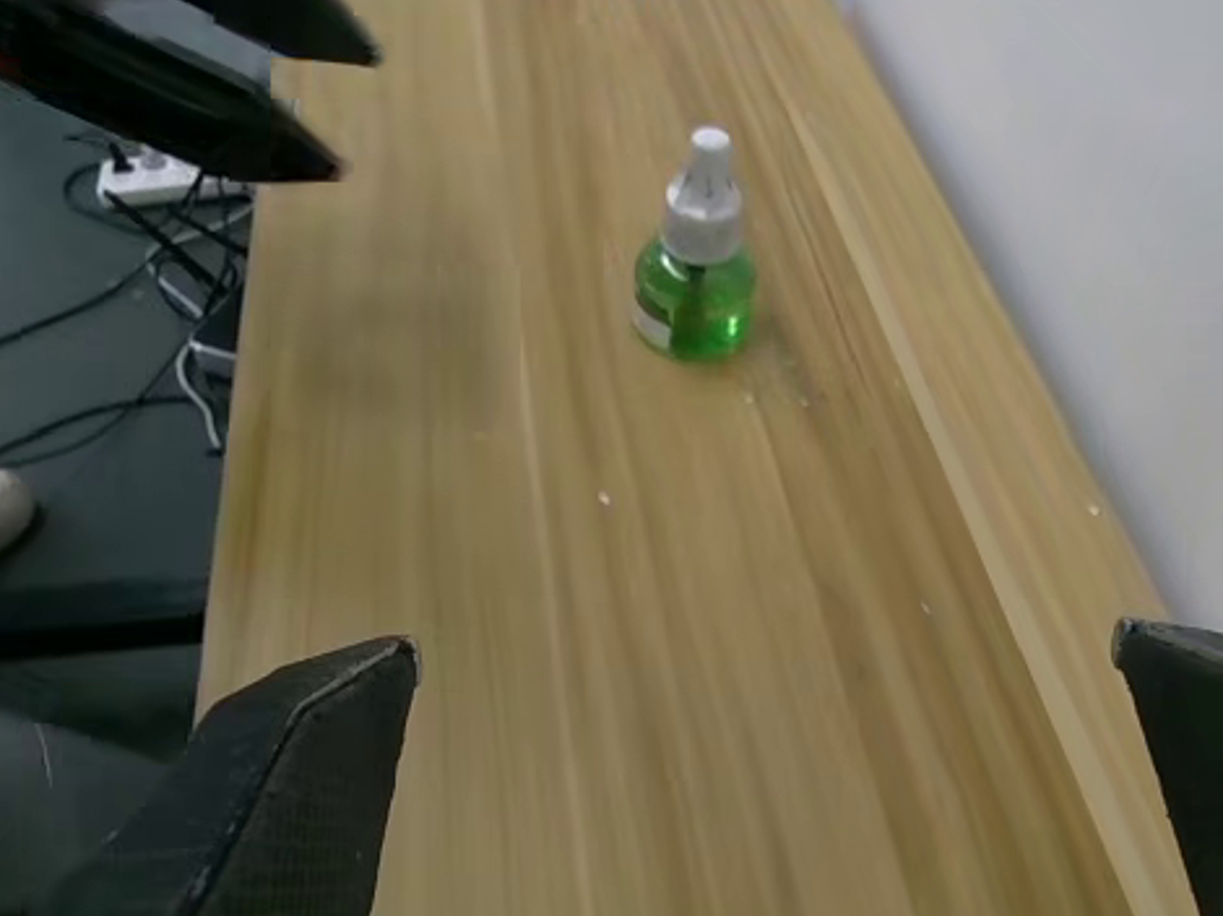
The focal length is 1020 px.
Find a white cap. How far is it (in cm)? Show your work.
Location: (701, 232)
Opposite edges: (701, 128), (701, 264)
Apparent size = 264 − 128 = 136 px
Actual size ≈ 4.6 cm
Distance from the camera = focal length × actual size / apparent size = 1020 × 4.6 / 136 = 34.5 cm
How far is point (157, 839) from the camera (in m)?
0.06
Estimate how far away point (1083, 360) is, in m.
0.40
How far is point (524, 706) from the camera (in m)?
0.30
